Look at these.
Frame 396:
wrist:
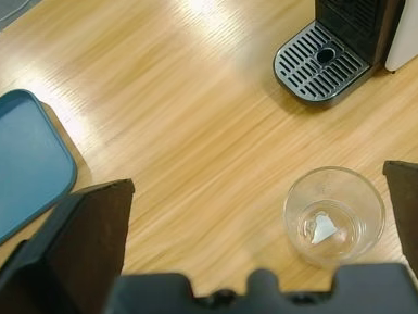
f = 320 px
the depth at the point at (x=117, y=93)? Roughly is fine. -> 425 mm.
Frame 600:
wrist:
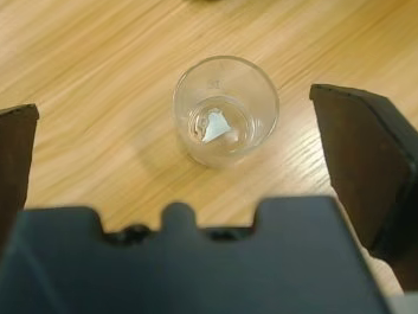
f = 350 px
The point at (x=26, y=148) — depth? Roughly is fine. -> 106 mm.
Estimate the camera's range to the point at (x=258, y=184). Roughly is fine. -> 313 mm.
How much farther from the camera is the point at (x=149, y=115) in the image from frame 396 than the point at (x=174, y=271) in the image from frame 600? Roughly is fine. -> 350 mm.
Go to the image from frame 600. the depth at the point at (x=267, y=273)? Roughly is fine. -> 50 mm.
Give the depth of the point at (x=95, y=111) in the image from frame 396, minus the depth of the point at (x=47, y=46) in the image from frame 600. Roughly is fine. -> 97 mm.
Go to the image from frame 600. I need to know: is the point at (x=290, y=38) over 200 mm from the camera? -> Yes.
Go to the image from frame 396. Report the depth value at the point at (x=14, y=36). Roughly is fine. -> 512 mm.
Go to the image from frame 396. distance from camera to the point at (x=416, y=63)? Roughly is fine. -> 332 mm.
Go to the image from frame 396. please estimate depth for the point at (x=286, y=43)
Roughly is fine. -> 355 mm.
